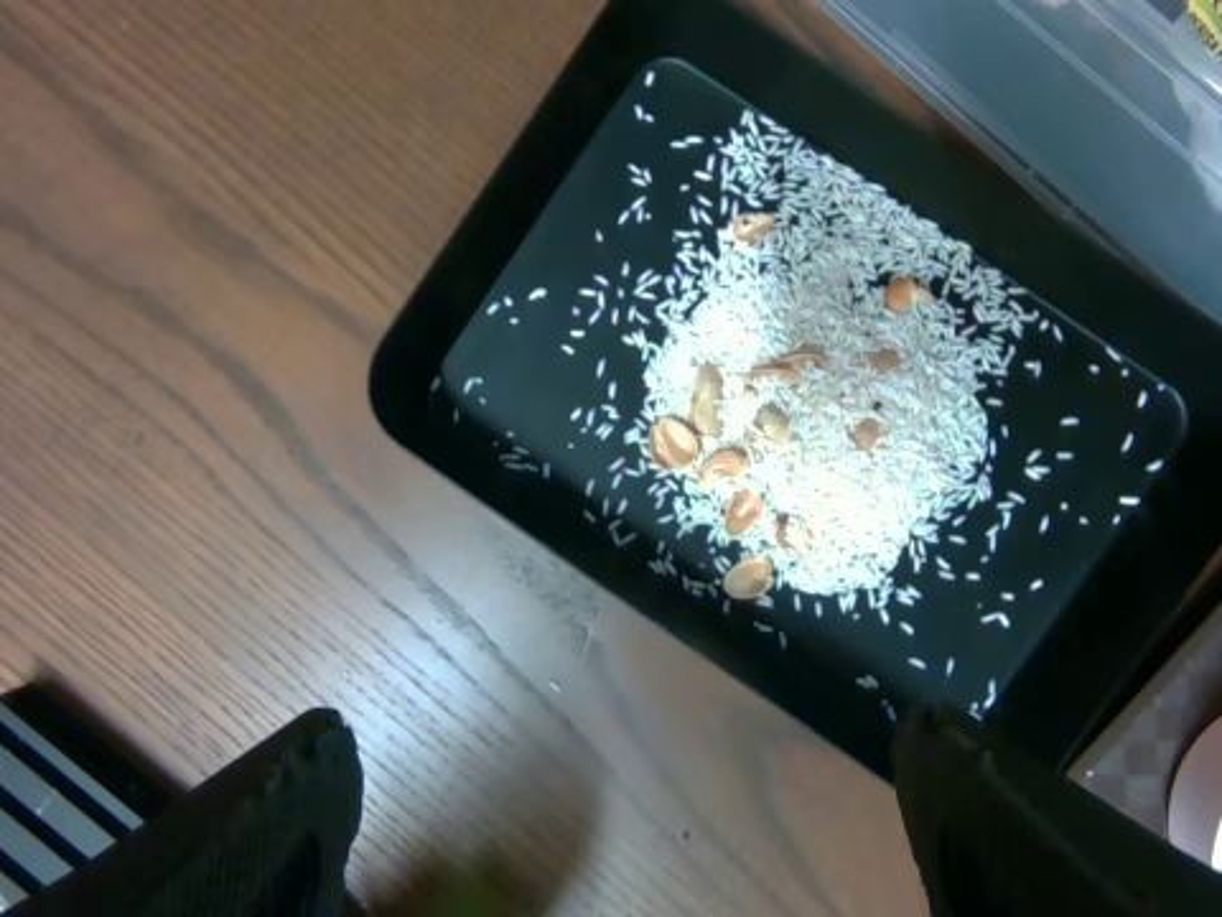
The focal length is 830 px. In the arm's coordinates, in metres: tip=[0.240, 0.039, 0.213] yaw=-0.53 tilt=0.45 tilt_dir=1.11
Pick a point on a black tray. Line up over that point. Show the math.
Black tray: at (1095, 632)
Spot straight below the gripper: (633, 546)
Error right in the image ≈ 0.168 m
Error up in the image ≈ -0.027 m
Image right, in the arm's axes = (cos(yaw), sin(yaw)) = (cos(-0.53), sin(-0.53)) = (0.863, -0.506)
Image up, in the arm's axes = (-sin(yaw), cos(yaw)) = (0.506, 0.863)
Move = error right · image right + error up · image up = 0.168 · (0.863, -0.506) + (-0.027) · (0.506, 0.863) = (0.131, -0.108) m
Target = tip + move = (0.240, 0.039) + (0.131, -0.108) = (0.371, -0.069) m
Length of the move = √(0.131² + (-0.108)²) = 0.170 m
Lined up to begin with (within 0.02 m)? 0.170 ≥ 0.02, so no
